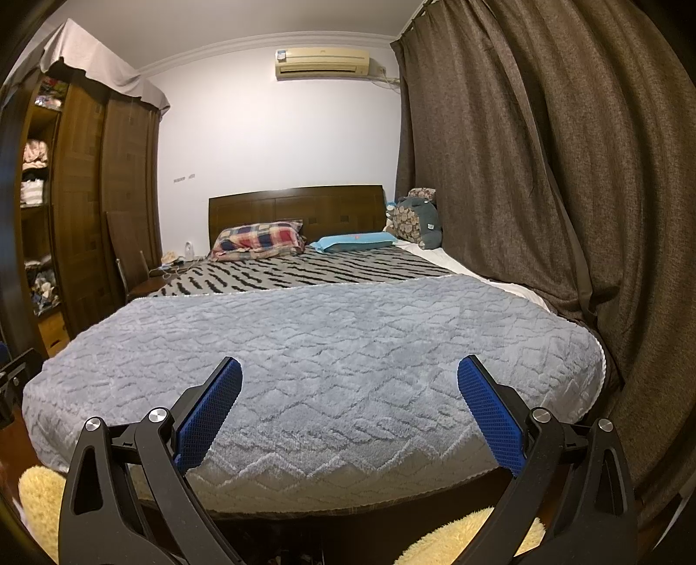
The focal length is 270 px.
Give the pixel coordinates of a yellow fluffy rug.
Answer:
[446,540]

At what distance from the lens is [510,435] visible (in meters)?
0.067

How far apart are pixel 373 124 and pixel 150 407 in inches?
93.86

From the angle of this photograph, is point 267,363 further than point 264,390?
Yes

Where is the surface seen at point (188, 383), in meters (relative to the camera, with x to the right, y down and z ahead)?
(-0.287, 0.178, 0.401)

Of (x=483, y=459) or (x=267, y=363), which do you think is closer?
(x=483, y=459)

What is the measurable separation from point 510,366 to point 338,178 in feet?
6.609

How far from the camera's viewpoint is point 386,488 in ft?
1.002

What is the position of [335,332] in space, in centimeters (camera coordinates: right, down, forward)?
(-2.7, 10.6, 60.1)

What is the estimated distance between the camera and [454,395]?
1.203 ft

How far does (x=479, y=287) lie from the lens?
85.8cm

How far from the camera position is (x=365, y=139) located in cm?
203.6

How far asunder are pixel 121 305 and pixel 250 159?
4.947 ft

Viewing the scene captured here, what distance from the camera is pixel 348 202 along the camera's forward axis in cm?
210.3

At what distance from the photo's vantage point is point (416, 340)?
54.6 centimetres

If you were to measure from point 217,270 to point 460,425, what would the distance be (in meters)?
1.495

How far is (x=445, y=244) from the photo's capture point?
1.522 meters

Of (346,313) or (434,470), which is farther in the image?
(346,313)
